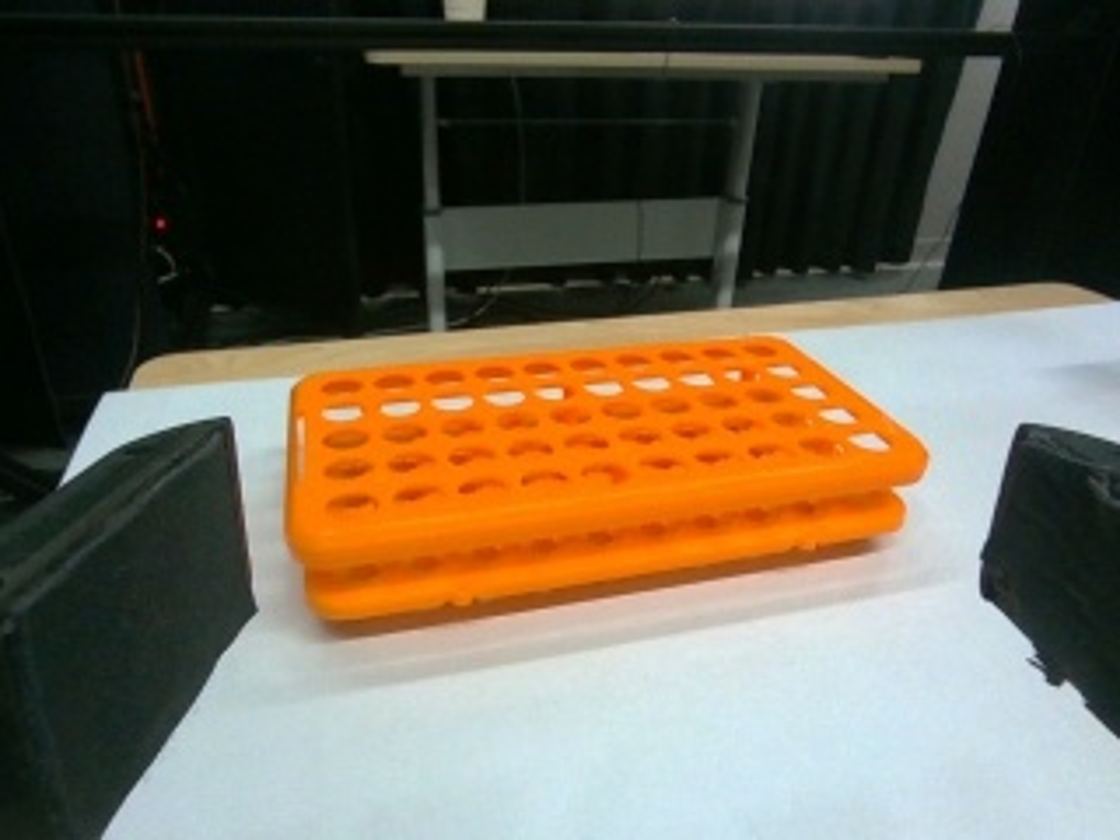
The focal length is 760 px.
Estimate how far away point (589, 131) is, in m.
2.031
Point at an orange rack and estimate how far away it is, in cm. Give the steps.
Pixel: (523, 474)
Edges: (288, 501), (915, 438)
Span in pixels = √((915 - 288)² + (501 - 438)²) = 630 px
Actual span ≈ 24.2 cm
Distance = focal length · actual span / span in pixels = 760 · 24.2 / 630 = 29.2 cm
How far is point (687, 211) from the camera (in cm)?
189.6
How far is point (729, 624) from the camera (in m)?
0.278
